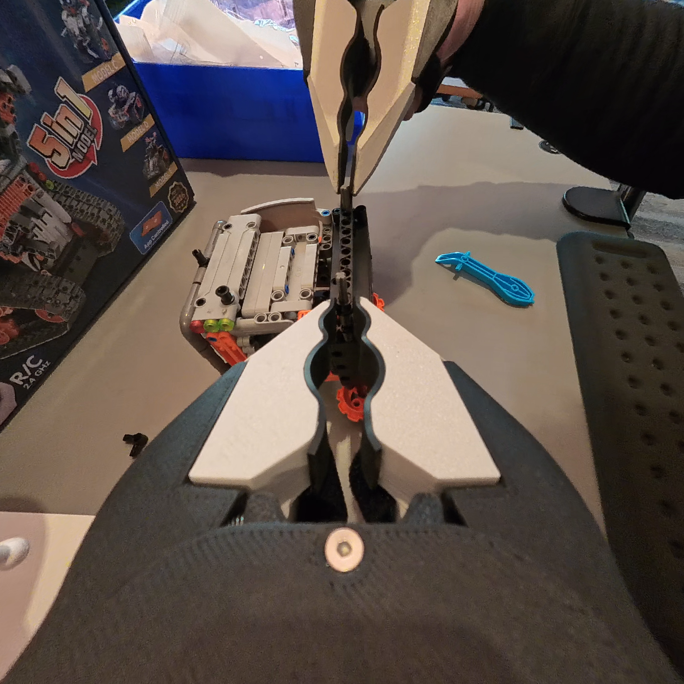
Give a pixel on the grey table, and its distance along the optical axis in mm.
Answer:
[477,212], 358 mm

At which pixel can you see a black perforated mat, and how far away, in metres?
[637, 365], 0.241 metres

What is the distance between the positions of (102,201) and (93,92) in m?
0.07

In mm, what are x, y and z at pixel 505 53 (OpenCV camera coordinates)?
(124, -219, 228)

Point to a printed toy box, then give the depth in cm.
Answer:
[56, 188], 22.0 cm

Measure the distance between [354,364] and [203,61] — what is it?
14.12 inches

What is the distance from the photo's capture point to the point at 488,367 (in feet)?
0.86

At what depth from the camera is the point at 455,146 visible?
423mm

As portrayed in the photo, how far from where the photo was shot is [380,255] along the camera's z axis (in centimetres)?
32.3

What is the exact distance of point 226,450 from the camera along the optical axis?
0.07 metres

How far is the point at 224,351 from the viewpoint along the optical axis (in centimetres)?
17.4

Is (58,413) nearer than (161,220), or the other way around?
(58,413)

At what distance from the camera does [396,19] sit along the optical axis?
16.2 centimetres

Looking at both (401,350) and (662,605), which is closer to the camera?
(401,350)

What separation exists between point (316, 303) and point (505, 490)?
13.2 centimetres

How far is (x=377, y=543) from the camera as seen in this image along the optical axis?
51 millimetres

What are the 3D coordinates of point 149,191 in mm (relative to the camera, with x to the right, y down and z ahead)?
(-181, -141, 292)

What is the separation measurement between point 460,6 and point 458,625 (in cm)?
30.4

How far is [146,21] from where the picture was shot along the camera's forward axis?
0.30 metres

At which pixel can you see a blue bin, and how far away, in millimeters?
[233, 112], 343 millimeters

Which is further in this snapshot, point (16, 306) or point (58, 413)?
point (58, 413)
